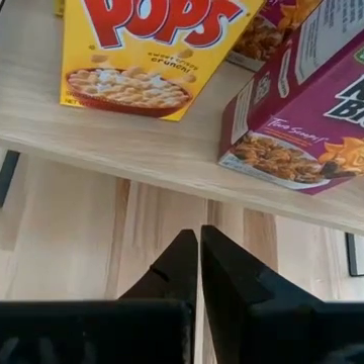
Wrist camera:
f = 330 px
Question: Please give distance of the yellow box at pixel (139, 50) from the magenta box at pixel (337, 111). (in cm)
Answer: 9.2 centimeters.

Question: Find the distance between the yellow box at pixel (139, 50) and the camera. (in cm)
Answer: 14.6 centimeters.

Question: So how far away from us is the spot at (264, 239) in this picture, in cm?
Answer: 37.8 centimeters.

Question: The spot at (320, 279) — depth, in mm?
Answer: 386 millimeters.

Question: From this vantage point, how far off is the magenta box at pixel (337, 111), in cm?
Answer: 14.7 centimeters.

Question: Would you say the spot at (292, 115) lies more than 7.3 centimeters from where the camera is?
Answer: Yes.

